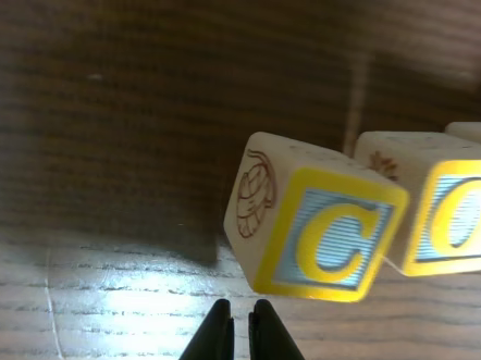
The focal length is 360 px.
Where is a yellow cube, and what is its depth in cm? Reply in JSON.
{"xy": [312, 219], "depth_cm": 7.3}
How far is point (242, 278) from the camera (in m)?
0.112
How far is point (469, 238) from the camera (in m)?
0.086
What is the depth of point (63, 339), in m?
0.104
